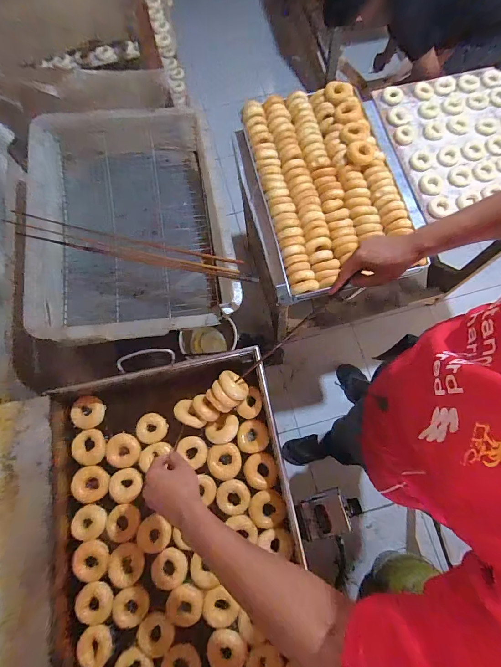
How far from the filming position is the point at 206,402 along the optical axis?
70.7 centimetres

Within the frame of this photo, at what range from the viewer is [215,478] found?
712 mm

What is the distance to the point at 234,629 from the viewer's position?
0.63 m

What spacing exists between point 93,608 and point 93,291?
2.271 ft

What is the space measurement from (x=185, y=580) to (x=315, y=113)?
1231mm

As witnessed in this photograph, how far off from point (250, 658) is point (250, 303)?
1097 millimetres

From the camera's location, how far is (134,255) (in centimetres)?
77.1

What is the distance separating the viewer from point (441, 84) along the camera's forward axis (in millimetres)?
1013

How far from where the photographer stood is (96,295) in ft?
2.84

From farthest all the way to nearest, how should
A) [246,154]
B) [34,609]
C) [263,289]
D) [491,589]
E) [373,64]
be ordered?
1. [373,64]
2. [263,289]
3. [246,154]
4. [34,609]
5. [491,589]

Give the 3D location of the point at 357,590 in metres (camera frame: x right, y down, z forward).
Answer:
(0.395, 0.946, 1.203)

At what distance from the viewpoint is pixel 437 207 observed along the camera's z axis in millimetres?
911

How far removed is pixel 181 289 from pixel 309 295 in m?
0.34

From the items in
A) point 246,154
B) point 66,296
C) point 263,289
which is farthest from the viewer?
point 263,289

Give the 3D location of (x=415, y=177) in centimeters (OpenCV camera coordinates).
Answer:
(49.0, -46.1, 94.0)

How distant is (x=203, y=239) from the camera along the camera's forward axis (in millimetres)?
930

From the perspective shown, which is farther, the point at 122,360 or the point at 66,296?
the point at 66,296

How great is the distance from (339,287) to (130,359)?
1.533 ft

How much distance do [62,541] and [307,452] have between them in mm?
987

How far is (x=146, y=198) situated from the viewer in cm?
94.0

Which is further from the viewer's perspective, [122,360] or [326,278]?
[326,278]

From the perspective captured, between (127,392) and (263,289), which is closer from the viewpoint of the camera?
(127,392)

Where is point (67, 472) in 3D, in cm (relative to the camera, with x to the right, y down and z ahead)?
(-39.2, 29.7, 71.4)
